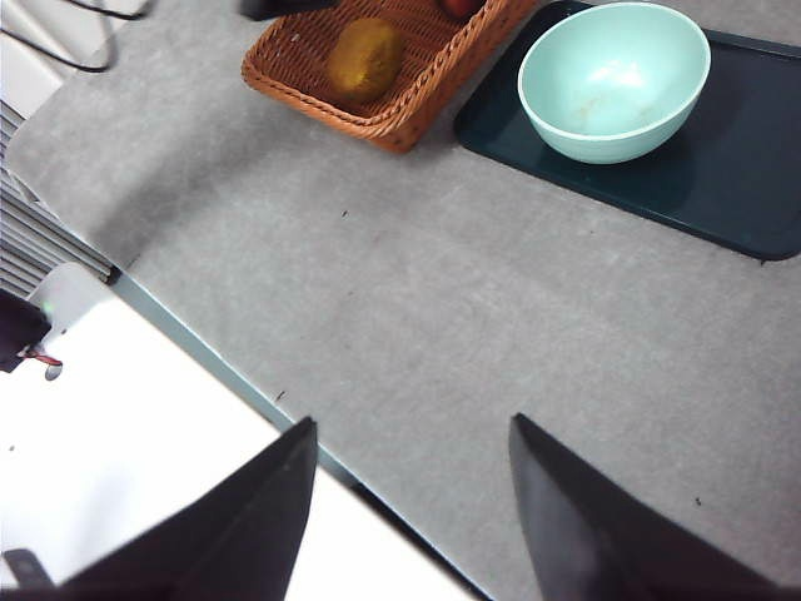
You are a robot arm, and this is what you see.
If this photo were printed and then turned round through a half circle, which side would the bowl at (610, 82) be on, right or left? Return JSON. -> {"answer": "left"}
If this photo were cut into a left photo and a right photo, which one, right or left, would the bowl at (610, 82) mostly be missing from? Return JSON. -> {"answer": "left"}
